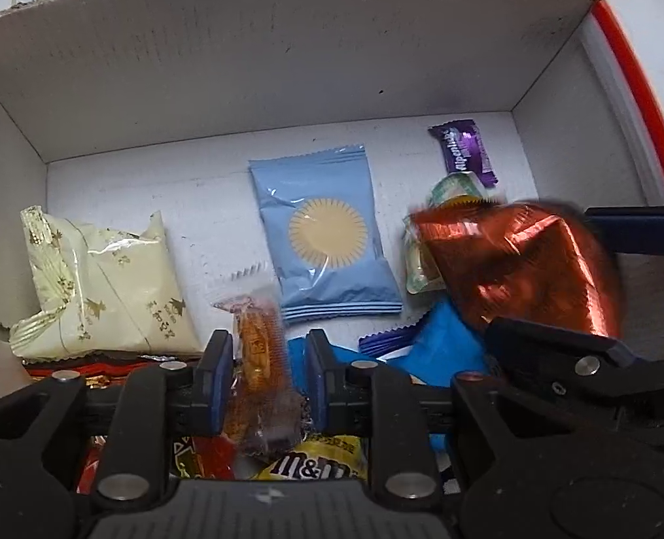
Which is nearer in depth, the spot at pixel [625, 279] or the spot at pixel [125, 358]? spot at pixel [125, 358]
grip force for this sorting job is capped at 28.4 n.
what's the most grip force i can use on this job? the grip force is capped at 28.4 n.
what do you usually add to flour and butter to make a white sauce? milk
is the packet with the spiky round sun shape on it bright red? no, the packet with the sun shape is light blue.
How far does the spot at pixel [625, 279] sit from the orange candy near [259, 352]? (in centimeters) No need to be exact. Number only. 17
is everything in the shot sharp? mostly, but the shiny coppery packet is a bit blurred
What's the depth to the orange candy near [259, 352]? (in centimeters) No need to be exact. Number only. 16
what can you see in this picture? there's an open box holding assorted snack packets, small wrapped sweets and an m&m's bag, with dark gripper parts in front.
